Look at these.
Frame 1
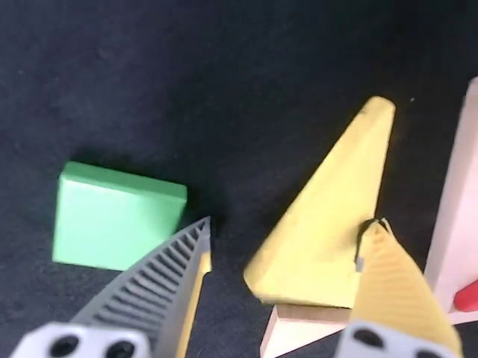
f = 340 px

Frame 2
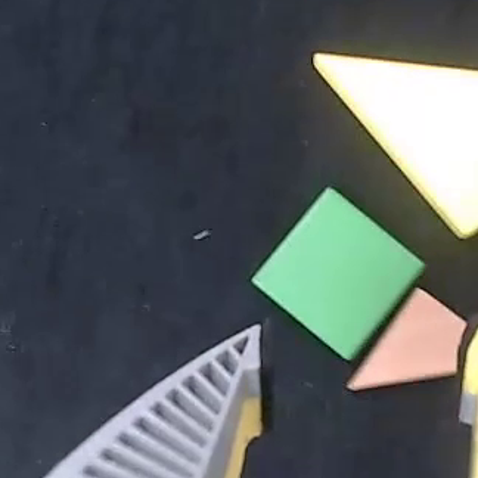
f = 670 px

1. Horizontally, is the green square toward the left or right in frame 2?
right
